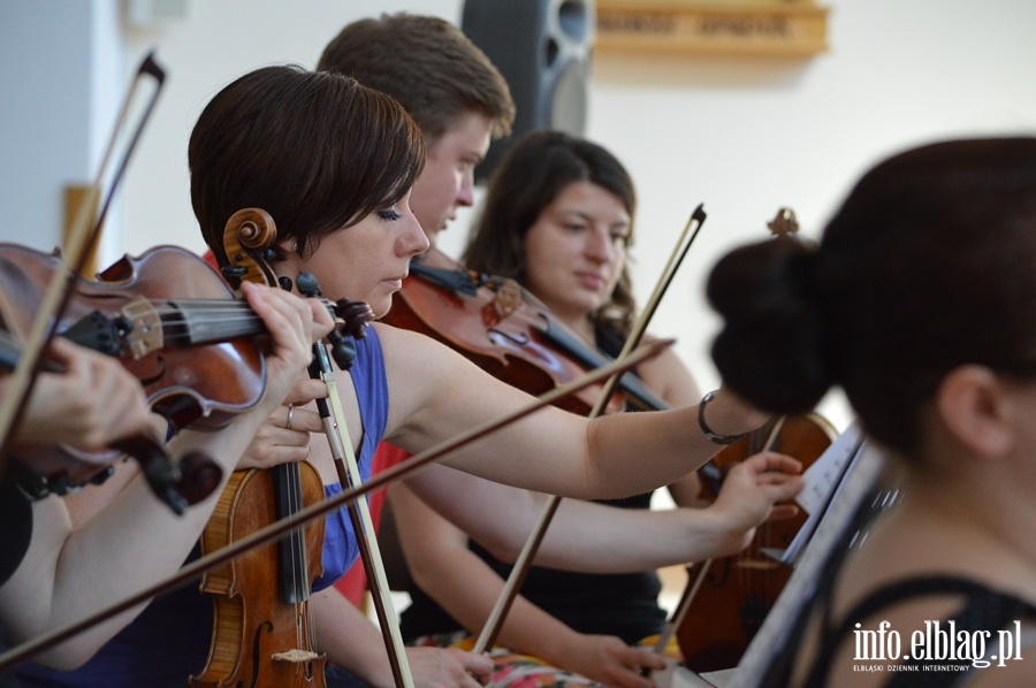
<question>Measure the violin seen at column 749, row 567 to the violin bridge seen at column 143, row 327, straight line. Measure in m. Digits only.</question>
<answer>0.98</answer>
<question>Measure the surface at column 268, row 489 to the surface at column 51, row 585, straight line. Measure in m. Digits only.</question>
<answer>0.22</answer>
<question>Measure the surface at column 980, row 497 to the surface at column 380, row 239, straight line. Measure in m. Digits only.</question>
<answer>0.66</answer>
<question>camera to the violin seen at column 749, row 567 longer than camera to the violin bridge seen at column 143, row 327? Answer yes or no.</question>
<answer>Yes.</answer>
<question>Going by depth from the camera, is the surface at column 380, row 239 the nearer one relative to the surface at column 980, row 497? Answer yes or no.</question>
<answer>No.</answer>
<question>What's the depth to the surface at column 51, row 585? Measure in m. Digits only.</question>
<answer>1.46</answer>
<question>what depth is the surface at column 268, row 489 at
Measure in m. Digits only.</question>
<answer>1.60</answer>
